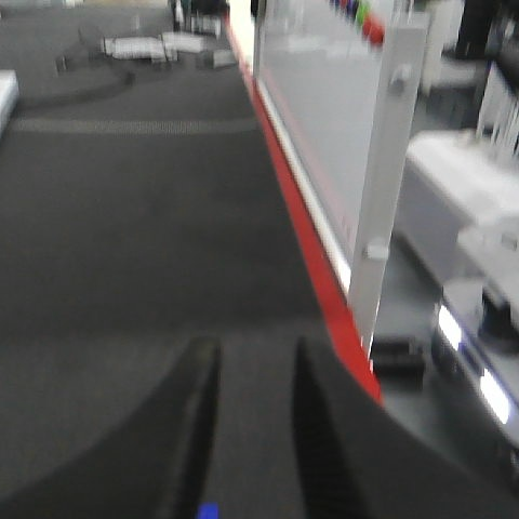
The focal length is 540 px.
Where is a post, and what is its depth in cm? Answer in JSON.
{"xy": [384, 184], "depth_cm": 56.4}
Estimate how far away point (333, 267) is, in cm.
74.7
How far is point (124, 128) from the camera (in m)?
1.220
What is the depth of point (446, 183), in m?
1.854
